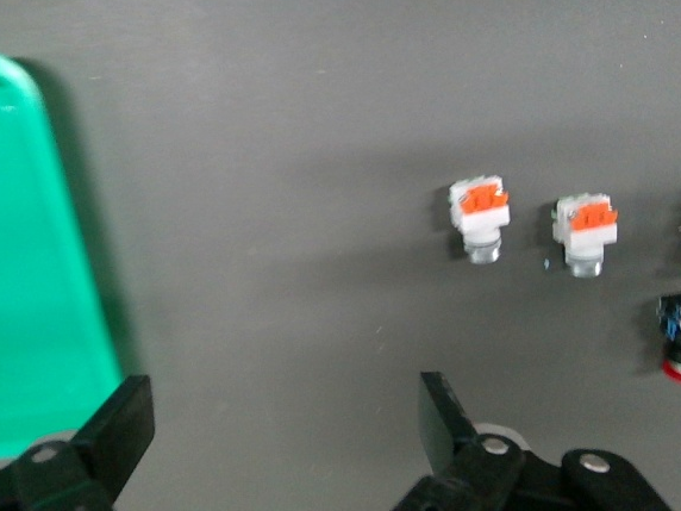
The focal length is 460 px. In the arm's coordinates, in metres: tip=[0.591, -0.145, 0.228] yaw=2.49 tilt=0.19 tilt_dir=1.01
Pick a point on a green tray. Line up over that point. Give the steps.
Green tray: pixel (25, 367)
Where the gripper would land: (299, 231)
Offset right in the image ~ -0.251 m
Offset up in the image ~ -0.122 m
Image right, in the arm's axes = (cos(yaw), sin(yaw)) = (cos(2.49), sin(2.49)) = (-0.795, 0.606)
Image up, in the arm's axes = (-sin(yaw), cos(yaw)) = (-0.606, -0.795)
Move = offset right * image right + offset up * image up = -0.251 * (-0.795, 0.606) + (-0.122) * (-0.606, -0.795) = (0.273, -0.055) m
Target = tip + move = (0.591, -0.145) + (0.273, -0.055) = (0.864, -0.200) m
Distance to move = sqrt(0.273**2 + (-0.055)**2) = 0.278 m
Lined up already (within 0.02 m)? 0.278 >= 0.02, so no
